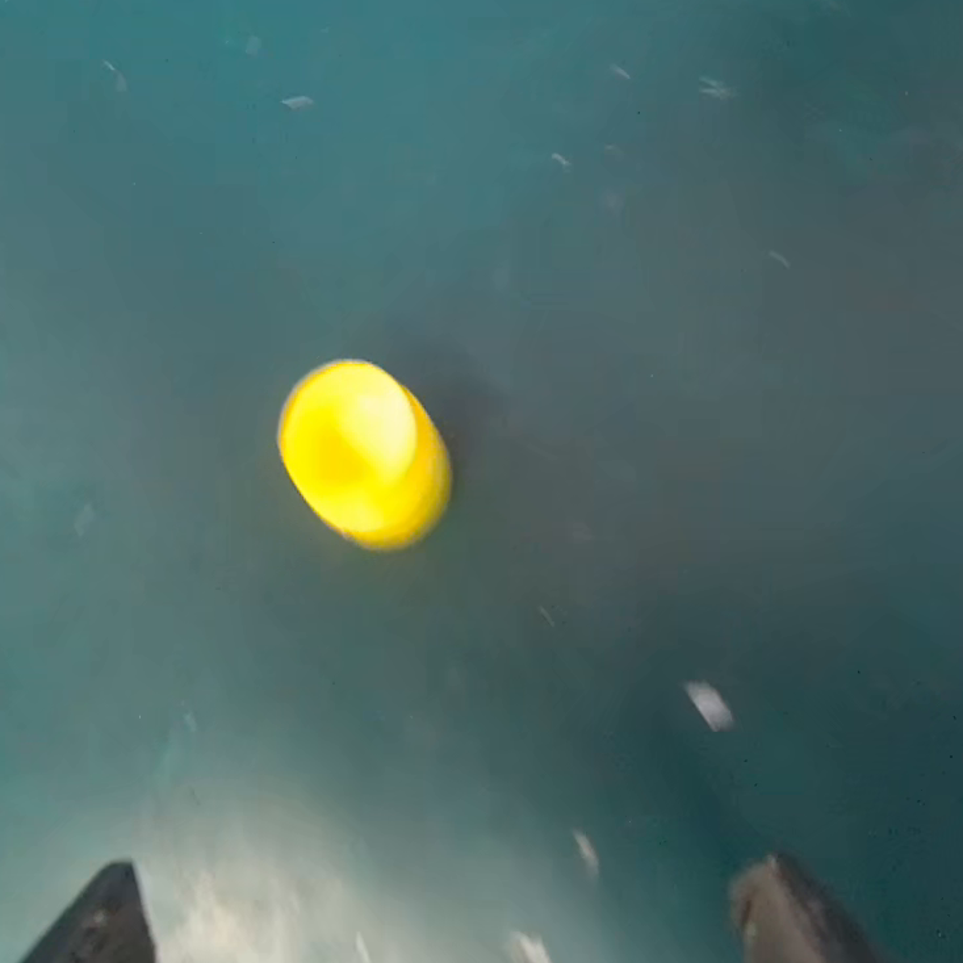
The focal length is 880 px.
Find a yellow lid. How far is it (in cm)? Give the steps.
Location: (363, 452)
Edges: (312, 371), (418, 541)
Apparent size = sqrt((418 - 312)**2 + (541 - 371)**2) = 200 px
True size ~ 4.3 cm
Depth = focal length * true size / apparent size = 880 * 4.3 / 200 = 18.9 cm
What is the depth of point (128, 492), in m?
0.233
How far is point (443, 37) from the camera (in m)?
0.260
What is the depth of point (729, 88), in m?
0.234
